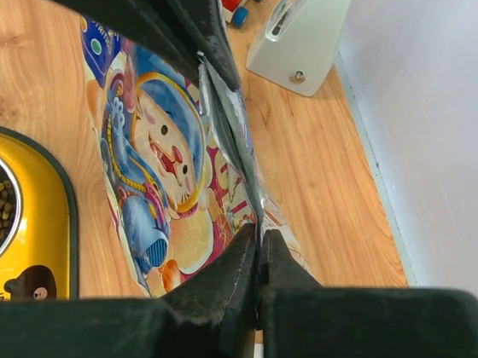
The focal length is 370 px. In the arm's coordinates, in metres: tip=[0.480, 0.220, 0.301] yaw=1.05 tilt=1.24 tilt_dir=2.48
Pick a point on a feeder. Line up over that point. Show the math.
Feeder: pixel (25, 271)
Spot straight below the gripper: (176, 287)
Offset right in the image ≈ -0.135 m
Offset up in the image ≈ 0.007 m
Image right, in the arm's axes = (cos(yaw), sin(yaw)) = (cos(1.05), sin(1.05)) = (0.498, 0.867)
Image up, in the arm's axes = (-sin(yaw), cos(yaw)) = (-0.867, 0.498)
Move = offset right × image right + offset up × image up = -0.135 × (0.498, 0.867) + 0.007 × (-0.867, 0.498) = (-0.073, -0.114) m
Goal = tip + move = (0.480, 0.220) + (-0.073, -0.114) = (0.407, 0.106) m
Length of the move = √((-0.073)² + (-0.114)²) = 0.135 m
Already lined up (within 0.02 m)? 0.135 ≥ 0.02, so no
